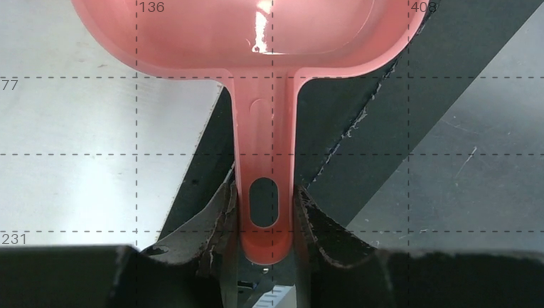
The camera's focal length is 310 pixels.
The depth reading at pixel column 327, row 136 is 9 in.
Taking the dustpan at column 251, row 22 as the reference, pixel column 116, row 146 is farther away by 3 in.
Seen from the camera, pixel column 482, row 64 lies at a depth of 9 in.
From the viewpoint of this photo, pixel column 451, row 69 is 9 in away.
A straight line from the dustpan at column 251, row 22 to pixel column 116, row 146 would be 5 in long.
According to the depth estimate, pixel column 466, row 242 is 15 in from the camera.
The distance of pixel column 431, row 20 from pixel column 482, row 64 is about 2 in.
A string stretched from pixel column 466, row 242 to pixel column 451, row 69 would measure 10 in.
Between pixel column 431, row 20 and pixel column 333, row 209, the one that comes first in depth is pixel column 431, row 20.
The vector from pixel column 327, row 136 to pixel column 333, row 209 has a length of 3 in.
